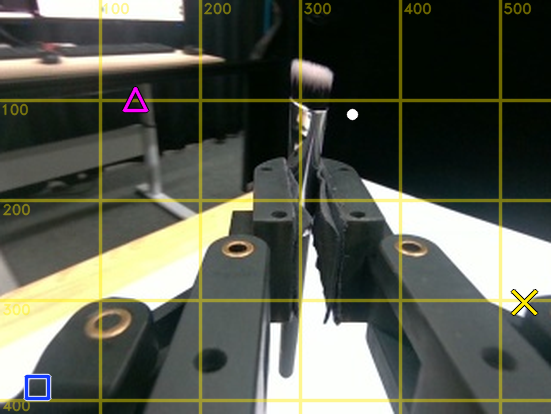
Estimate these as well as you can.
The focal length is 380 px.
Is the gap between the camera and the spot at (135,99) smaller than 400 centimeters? Yes.
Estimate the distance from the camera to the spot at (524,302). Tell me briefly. 40.2 centimeters, roughly.
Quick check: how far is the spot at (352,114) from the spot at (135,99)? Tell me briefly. 124.4 centimeters
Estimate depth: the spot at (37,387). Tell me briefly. About 4.7 centimeters from the camera.
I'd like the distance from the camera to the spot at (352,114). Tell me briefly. Somewhere near 131.0 centimeters.
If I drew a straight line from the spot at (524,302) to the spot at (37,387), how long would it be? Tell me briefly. Close to 47.2 centimeters.
